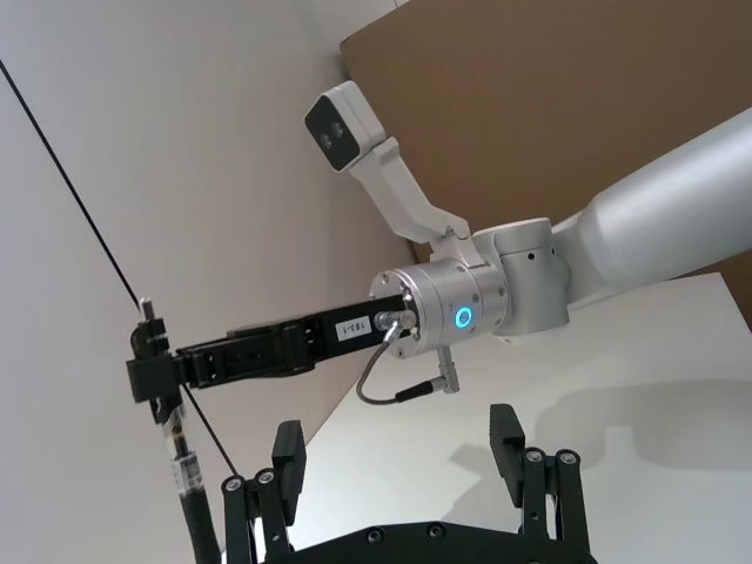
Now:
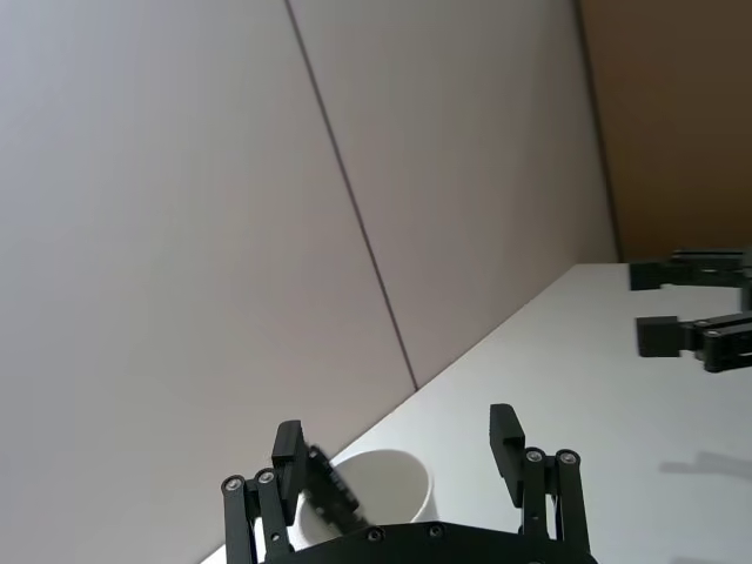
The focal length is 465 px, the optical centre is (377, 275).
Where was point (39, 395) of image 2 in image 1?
out of view
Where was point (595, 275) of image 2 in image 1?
hidden
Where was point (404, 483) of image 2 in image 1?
out of view
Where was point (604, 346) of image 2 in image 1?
[436, 412]
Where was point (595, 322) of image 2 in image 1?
hidden
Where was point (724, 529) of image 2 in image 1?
out of view
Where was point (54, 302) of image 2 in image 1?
out of view
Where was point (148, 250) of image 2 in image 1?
out of view
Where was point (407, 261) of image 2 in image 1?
hidden
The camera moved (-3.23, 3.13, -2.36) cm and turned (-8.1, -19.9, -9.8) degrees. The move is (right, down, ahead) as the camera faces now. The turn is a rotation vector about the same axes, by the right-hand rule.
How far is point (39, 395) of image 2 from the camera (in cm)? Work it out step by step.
Same point in image 1: out of view, so can't triangulate
Depth by eye ≈ 34.4 cm
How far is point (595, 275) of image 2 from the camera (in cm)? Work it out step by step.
Same point in image 1: hidden, so can't triangulate
Depth by eye ≈ 76.4 cm
